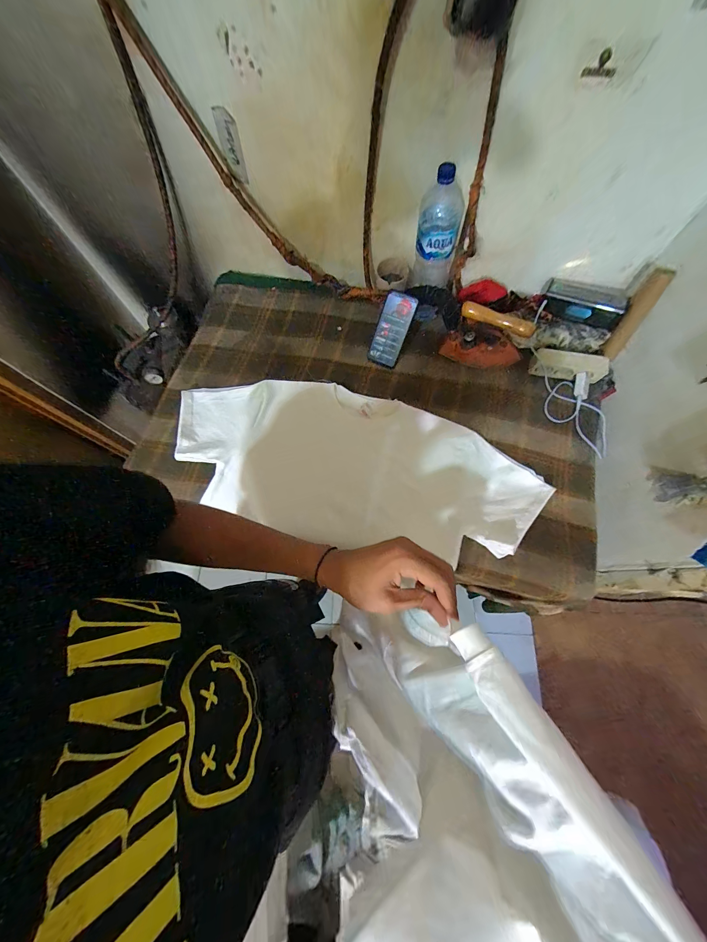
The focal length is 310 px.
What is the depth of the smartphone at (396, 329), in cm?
77.1
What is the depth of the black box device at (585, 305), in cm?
71.8
